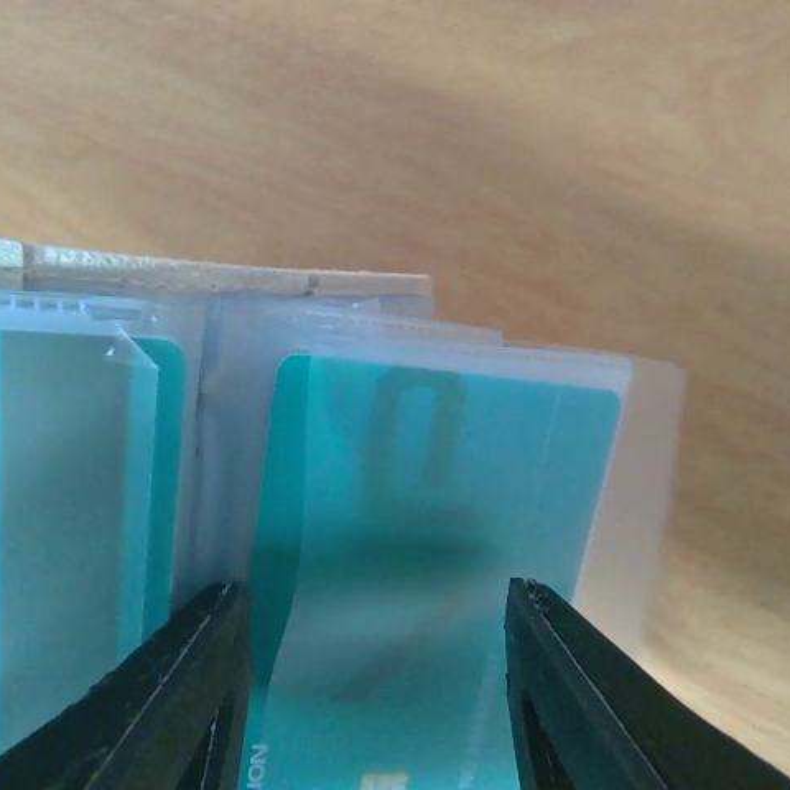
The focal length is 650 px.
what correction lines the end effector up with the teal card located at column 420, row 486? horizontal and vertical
right 0.6cm, then up 1.8cm
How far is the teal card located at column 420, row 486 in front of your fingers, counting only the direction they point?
about 0.9cm
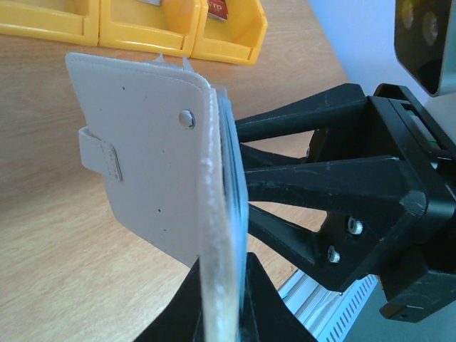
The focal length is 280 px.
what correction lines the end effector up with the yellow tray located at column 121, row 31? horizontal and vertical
left 12.5cm, then up 7.5cm
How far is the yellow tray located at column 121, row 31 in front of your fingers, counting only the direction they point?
about 28.1cm
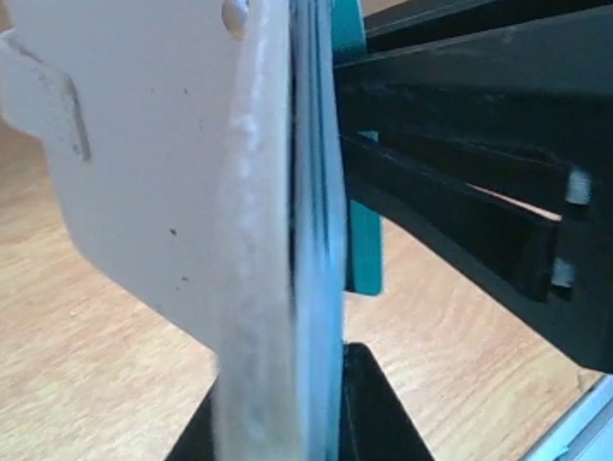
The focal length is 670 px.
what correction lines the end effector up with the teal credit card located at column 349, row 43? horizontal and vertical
right 0.8cm, then up 3.4cm
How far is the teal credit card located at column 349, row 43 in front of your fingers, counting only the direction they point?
about 4.9cm
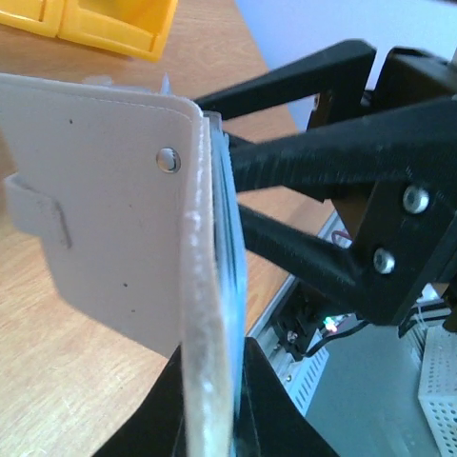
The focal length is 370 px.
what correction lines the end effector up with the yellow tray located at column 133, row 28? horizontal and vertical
left 8.8cm, then up 8.8cm
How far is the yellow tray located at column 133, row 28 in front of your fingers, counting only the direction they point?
about 34.4cm
